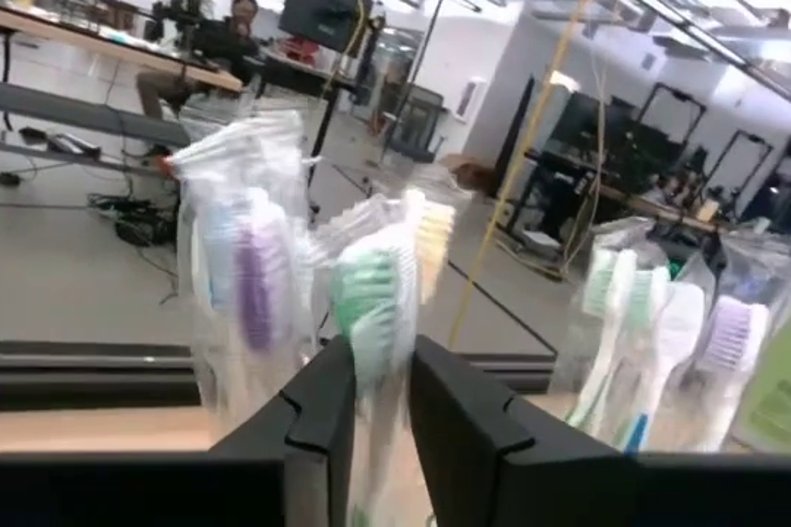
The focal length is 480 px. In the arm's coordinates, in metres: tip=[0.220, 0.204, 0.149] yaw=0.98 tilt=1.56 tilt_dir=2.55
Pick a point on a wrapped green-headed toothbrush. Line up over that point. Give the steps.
Wrapped green-headed toothbrush: pixel (366, 293)
Spot straight below the gripper: (378, 350)
Gap right in the picture ~ -0.009 m
Gap up in the picture ~ -0.005 m, ignoring height (the point only appears above the landing spot because of the viewpoint)
Picture right, in the arm's axes = (cos(yaw), sin(yaw)) = (cos(0.98), sin(0.98)) = (0.557, 0.830)
Picture up, in the arm's axes = (-sin(yaw), cos(yaw)) = (-0.830, 0.557)
Move = gap right * picture right + gap up * picture up = -0.009 * (0.557, 0.830) + (-0.005) * (-0.830, 0.557) = (-0.001, -0.010) m
New position = tip + move = (0.220, 0.204) + (-0.001, -0.010) = (0.219, 0.194) m
Length of the move = sqrt((-0.001)**2 + (-0.010)**2) = 0.010 m
Lined up before moving (within 0.02 m)? 0.010 < 0.02, so yes
